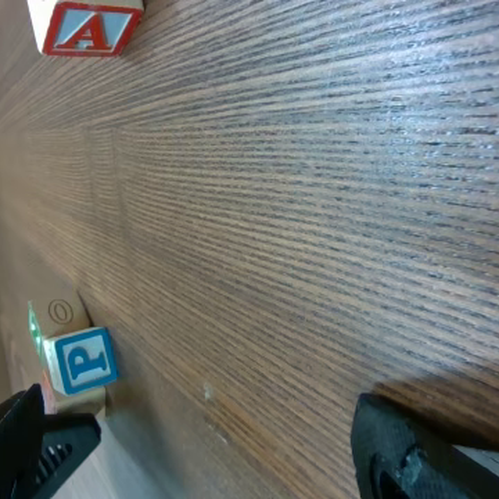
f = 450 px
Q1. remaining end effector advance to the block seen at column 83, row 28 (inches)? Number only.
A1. 3.6

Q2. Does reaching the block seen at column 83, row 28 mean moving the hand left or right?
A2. left

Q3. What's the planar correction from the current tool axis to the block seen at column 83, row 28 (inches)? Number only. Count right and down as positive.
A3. [-1.5, -3.0]

